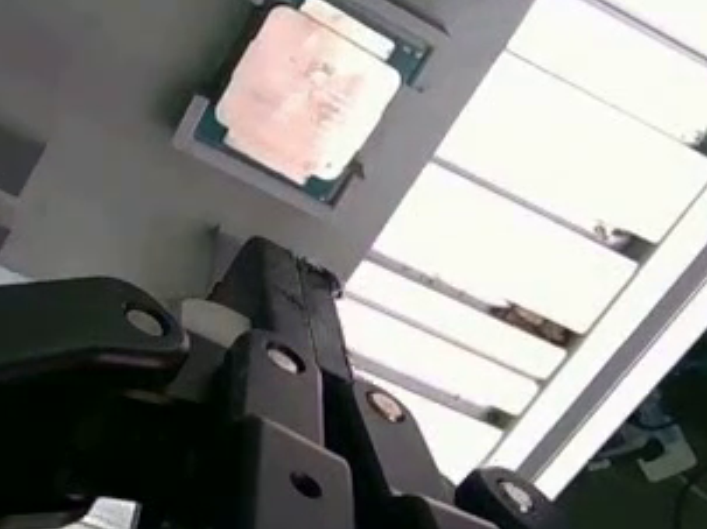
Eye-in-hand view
Question: Does the spot at pixel 535,348 appear deeper in the image than the spot at pixel 675,432?
Answer: nope

Question: Is it more than 40 inches from the camera to the spot at pixel 668,441?
Answer: yep

Question: Work out how far the spot at pixel 458,150 is from the spot at pixel 675,432. [inches] Leave out the unit.
Answer: 46.6

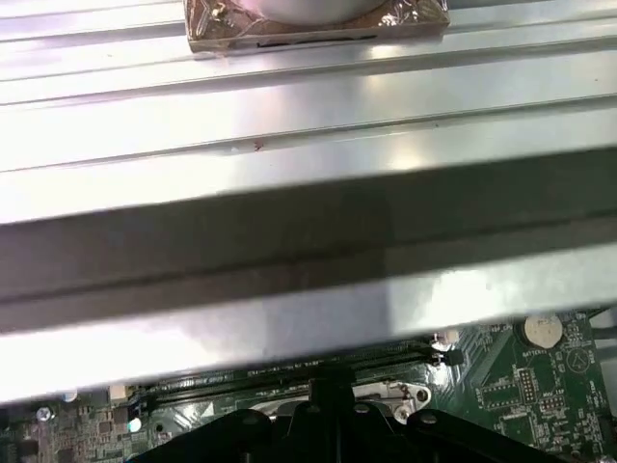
Question: Does the spot at pixel 440,17 appear deeper in the image than the spot at pixel 378,361?
Answer: yep

Question: Is it more than 6 inches from the camera to the spot at pixel 478,40?
Answer: yep

Question: Work out how far the spot at pixel 478,357 is from the spot at pixel 478,40. [inches] Leave out the unit.
Answer: 7.6

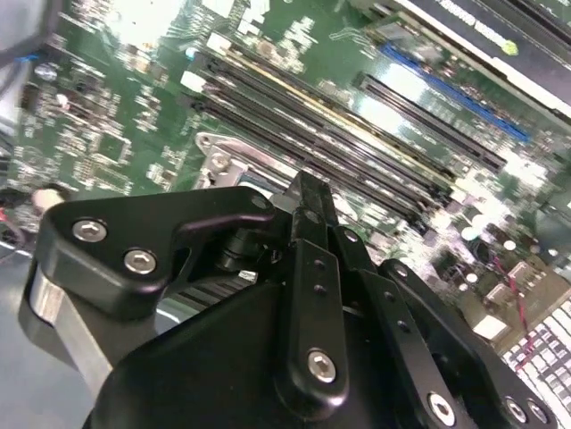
Question: Does the spot at pixel 161,248 appear deeper in the image than the spot at pixel 346,195?
Answer: nope

Question: Is it more than 10 inches from the camera to the spot at pixel 484,144?
Answer: nope

Question: Work out how far the spot at pixel 484,144 is from the spot at pixel 423,88. [inches] Leave out the unit.
Answer: 1.9

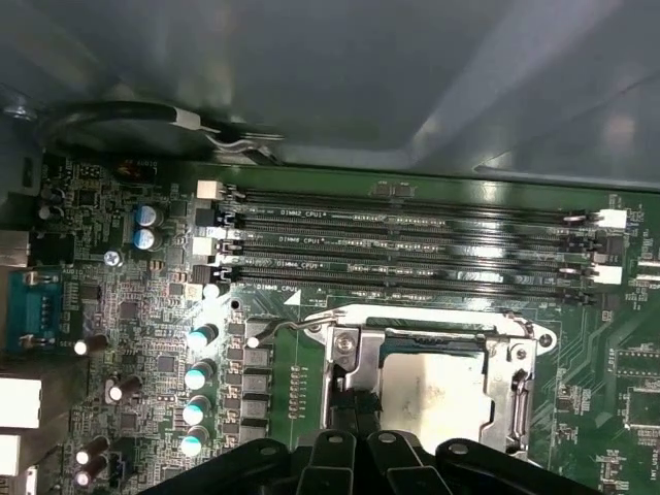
Question: Does the spot at pixel 613,177 appear deeper in the image than the spot at pixel 102,53?
Answer: yep

Question: Is it more than 15 inches from the camera to the spot at pixel 606,456?
Answer: nope

Question: Work out how far the spot at pixel 451,311 is from the spot at pixel 583,378. [inches] Leave out the unit.
Answer: 2.5

